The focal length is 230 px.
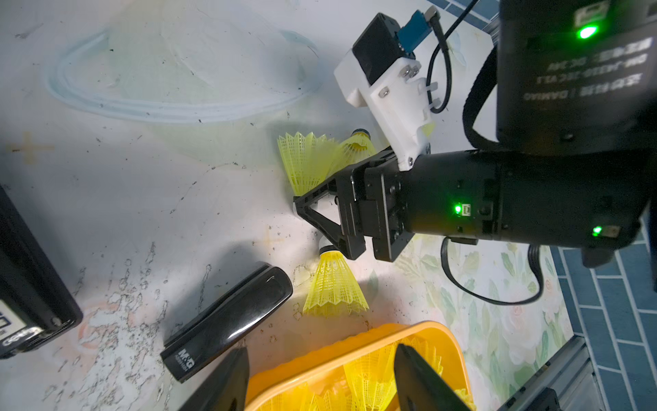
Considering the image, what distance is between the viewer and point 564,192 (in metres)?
0.102

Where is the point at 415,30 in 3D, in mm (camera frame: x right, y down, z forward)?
(55, -103, 135)

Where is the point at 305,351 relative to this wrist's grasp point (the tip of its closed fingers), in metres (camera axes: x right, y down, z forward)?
(-0.017, 0.075, 0.137)

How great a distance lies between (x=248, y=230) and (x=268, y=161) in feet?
0.240

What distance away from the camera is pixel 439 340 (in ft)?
0.795

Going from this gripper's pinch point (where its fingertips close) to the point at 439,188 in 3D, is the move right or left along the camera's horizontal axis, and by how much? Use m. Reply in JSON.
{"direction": "right", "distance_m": 0.070}

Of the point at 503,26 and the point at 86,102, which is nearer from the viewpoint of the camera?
the point at 503,26

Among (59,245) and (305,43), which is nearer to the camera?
(59,245)

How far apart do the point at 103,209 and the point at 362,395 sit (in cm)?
26.4

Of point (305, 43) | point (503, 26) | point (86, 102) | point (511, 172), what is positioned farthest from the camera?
point (305, 43)

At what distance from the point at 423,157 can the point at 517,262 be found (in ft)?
1.486

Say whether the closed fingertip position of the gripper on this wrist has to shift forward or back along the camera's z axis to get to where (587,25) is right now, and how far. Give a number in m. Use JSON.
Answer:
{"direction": "back", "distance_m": 0.018}

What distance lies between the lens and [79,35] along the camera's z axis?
0.631ft

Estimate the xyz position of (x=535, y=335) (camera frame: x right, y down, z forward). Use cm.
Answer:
(41.0, 20.8, 43.8)

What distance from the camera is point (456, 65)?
18.72 inches

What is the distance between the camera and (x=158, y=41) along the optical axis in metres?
0.220

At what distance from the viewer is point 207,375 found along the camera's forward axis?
0.629ft

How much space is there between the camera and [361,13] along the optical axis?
368mm

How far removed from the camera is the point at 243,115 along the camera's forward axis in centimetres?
24.6

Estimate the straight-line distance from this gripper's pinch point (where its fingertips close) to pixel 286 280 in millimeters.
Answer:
98

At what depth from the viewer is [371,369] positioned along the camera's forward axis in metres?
0.213

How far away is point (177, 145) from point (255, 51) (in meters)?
0.142

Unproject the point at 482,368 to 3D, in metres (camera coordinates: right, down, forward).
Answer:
(0.245, 0.213, 0.349)

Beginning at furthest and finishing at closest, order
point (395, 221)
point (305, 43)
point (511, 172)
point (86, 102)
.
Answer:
point (305, 43), point (86, 102), point (395, 221), point (511, 172)

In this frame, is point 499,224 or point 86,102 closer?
point 499,224

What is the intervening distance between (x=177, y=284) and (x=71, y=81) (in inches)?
6.88

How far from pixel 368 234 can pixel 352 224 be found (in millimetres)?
13
